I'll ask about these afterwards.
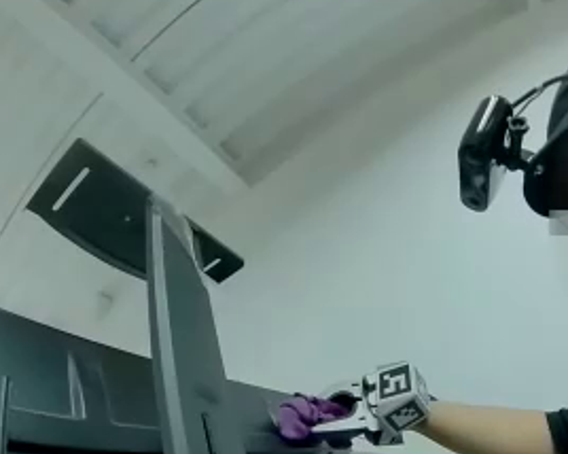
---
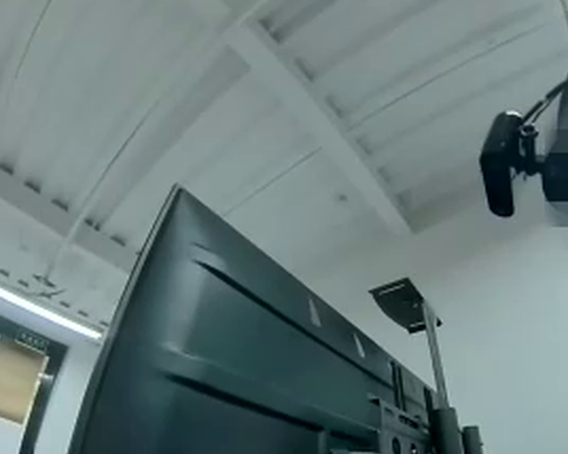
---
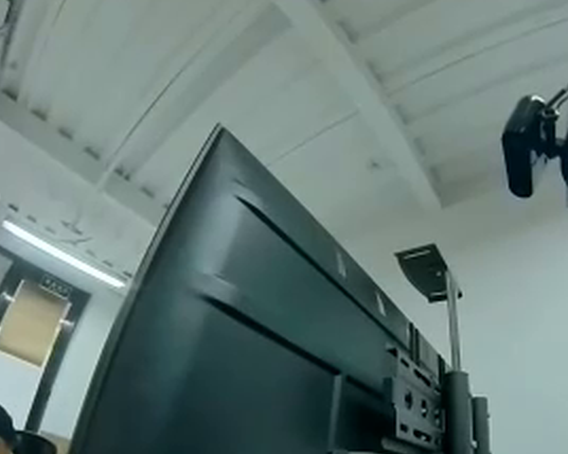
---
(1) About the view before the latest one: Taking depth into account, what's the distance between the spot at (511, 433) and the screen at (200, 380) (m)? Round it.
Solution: about 1.3 m
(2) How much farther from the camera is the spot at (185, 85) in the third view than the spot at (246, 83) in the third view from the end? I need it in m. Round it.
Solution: 0.3 m
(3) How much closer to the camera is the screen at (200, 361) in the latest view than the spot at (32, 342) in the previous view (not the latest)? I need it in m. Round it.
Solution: 2.5 m
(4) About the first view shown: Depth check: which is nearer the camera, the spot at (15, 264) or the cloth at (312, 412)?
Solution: the cloth at (312, 412)
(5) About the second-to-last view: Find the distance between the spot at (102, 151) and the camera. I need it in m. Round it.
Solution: about 1.7 m
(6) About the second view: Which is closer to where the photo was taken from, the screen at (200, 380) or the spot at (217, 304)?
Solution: the screen at (200, 380)
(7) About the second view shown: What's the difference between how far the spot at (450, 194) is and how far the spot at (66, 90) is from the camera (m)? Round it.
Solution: about 0.3 m
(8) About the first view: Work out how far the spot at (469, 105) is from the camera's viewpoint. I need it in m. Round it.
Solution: about 1.3 m
